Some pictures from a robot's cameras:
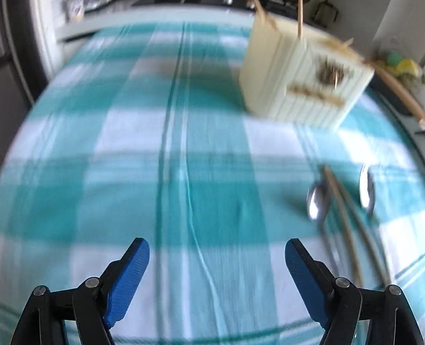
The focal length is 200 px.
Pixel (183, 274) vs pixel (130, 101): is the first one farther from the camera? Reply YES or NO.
NO
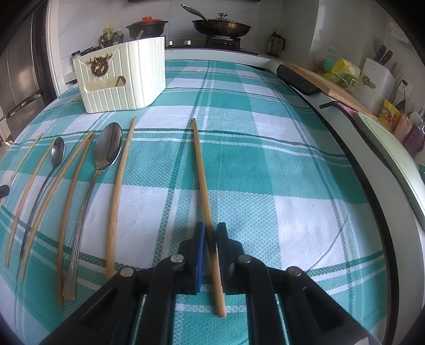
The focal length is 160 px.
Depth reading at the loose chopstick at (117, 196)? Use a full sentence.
Relative to the camera, the loose chopstick at (117, 196) sits at a depth of 0.137 metres.
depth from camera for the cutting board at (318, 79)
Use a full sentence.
The photo places the cutting board at (318, 79) at a depth of 0.286 metres.
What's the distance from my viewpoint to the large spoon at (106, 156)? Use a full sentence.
Measured from the camera, the large spoon at (106, 156) is 0.160 metres away.
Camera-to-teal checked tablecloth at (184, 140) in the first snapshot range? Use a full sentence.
The z-distance from the camera to the teal checked tablecloth at (184, 140) in the first snapshot is 0.225 metres.
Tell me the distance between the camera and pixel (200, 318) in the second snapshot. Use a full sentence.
From the lens, pixel (200, 318) in the second snapshot is about 0.083 metres away.
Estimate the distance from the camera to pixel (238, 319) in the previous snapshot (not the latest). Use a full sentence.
In camera coordinates, pixel (238, 319) in the previous snapshot (not the latest) has a depth of 0.129 metres.
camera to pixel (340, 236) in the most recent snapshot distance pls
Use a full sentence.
In camera coordinates, pixel (340, 236) in the most recent snapshot has a depth of 0.124 metres.
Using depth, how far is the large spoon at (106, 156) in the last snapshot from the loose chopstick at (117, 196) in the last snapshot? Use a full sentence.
In the real scene, the large spoon at (106, 156) in the last snapshot and the loose chopstick at (117, 196) in the last snapshot are separated by 0.058 metres, point to point.
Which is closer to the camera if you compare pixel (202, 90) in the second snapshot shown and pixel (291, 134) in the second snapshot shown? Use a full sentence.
Weighing pixel (202, 90) in the second snapshot shown against pixel (291, 134) in the second snapshot shown for camera distance, the nearer is pixel (291, 134) in the second snapshot shown.
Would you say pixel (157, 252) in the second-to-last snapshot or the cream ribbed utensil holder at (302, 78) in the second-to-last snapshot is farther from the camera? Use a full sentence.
Between pixel (157, 252) in the second-to-last snapshot and the cream ribbed utensil holder at (302, 78) in the second-to-last snapshot, the object deeper in the scene is the cream ribbed utensil holder at (302, 78) in the second-to-last snapshot.
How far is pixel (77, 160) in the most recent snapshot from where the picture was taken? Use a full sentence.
Seen from the camera, pixel (77, 160) in the most recent snapshot lies at a depth of 0.165 metres.
